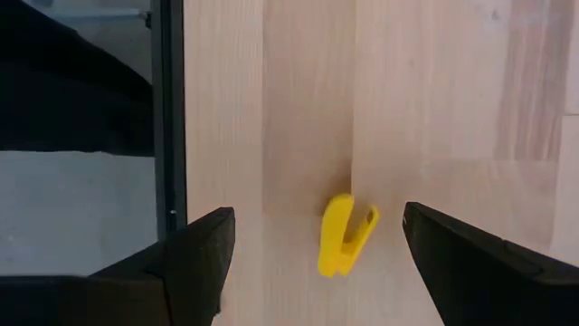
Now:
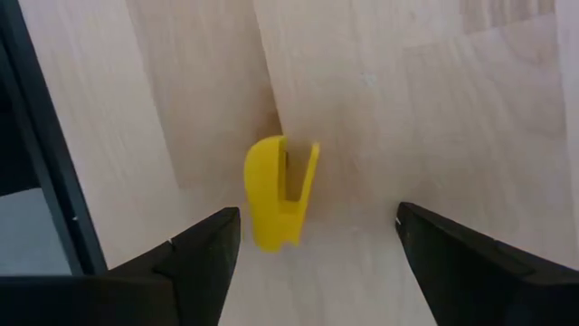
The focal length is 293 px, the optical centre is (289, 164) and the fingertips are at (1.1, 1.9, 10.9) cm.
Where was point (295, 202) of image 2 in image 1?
[350, 245]
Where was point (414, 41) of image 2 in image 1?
[459, 155]
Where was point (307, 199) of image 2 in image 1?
[361, 247]
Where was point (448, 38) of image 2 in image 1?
[483, 159]
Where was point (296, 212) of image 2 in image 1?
[351, 254]
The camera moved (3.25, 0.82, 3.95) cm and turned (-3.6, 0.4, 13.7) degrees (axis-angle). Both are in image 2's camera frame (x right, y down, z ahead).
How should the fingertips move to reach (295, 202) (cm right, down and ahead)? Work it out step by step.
Match in image 1: (350, 245)
Lens distortion: small
With the camera's turn undone = (350, 245) rotated by (3.6, -0.4, -13.7) degrees = (362, 209)
Parallax in x = 362 - 295 = 67 px
Pixels from centre = 362 - 289 = 73 px
Depth = (focal length · move right - pixels from centre · move ahead) / parallax = (293 · 3.25 - 73 · 3.95) / 67 = (952.25 - 288.35) / 67 = 663.9 / 67 = 9.9 cm
Right of the camera = (x - centre x) · depth / focal length = (295 - 289) · 9.9 / 293 = 0.2 cm
Down from the camera = (y - centre y) · depth / focal length = (202 - 164) · 9.9 / 293 = 1.3 cm
From the fingertips = (right, down, depth) - fingertips = (0.2, 1.3, 9.9) - (1.1, 1.9, 10.9) = (-0.9, -0.6, -1.0) cm
Between the fingers? yes
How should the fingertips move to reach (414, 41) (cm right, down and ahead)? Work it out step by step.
Match in image 1: (459, 155)
Lens distortion: small
With the camera's turn undone = (459, 155) rotated by (3.6, -0.4, -13.7) degrees = (448, 97)
Parallax in y = 97 - 41 = 56 px
Pixels from centre = 97 - 164 = -67 px
Depth = (focal length · move down - pixels from centre · move ahead) / parallax = (293 · 0.82 - (-67) · 3.95) / 56 = (240.26 - (-264.65)) / 56 = 504.91 / 56 = 9.0 cm
Right of the camera = (x - centre x) · depth / focal length = (414 - 289) · 9.0 / 293 = 3.8 cm
Down from the camera = (y - centre y) · depth / focal length = (41 - 164) · 9.0 / 293 = -3.8 cm
From the fingertips = (right, down, depth) - fingertips = (3.8, -3.8, 9.0) - (1.1, 1.9, 10.9) = (2.7, -5.7, -1.9) cm
Between the fingers? no
